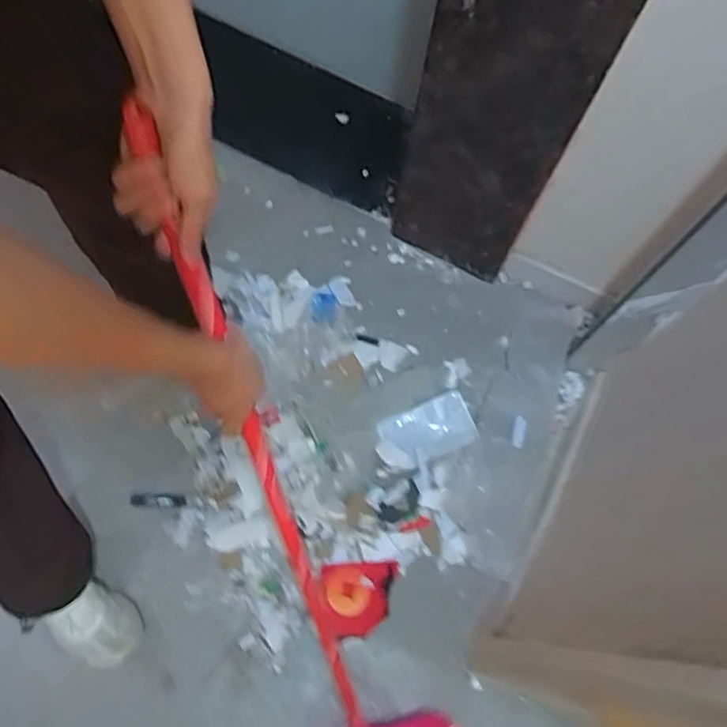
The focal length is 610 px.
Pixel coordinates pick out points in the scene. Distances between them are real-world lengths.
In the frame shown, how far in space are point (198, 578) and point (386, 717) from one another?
390 millimetres

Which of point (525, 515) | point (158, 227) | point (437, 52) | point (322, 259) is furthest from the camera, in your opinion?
point (322, 259)

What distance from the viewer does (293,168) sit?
1428mm

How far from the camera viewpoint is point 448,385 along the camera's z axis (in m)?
1.237

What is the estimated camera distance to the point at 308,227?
1.357m

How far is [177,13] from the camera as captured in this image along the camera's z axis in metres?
0.410

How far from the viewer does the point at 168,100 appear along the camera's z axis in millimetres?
433

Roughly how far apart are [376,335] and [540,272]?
0.372 metres

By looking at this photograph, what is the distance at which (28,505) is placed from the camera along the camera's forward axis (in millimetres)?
857

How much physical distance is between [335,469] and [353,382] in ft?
0.589

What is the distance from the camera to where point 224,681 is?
1.021 m

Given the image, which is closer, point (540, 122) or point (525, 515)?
point (540, 122)

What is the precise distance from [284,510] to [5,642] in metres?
0.788

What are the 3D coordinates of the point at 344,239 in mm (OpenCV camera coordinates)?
(-41, -273, 1354)

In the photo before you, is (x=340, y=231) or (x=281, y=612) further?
(x=340, y=231)

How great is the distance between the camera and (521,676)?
101.3 centimetres

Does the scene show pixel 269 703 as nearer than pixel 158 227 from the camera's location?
No

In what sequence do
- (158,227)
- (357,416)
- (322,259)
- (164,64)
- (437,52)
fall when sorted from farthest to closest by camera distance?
(322,259) > (357,416) > (437,52) > (158,227) > (164,64)

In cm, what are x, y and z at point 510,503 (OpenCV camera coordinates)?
(25.4, 24.2, 105.7)

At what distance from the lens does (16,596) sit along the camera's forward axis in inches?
34.77

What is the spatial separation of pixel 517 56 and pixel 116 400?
0.894 m

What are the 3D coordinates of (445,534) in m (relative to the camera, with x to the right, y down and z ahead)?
(0.147, 0.308, 1.104)

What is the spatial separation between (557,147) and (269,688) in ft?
3.274
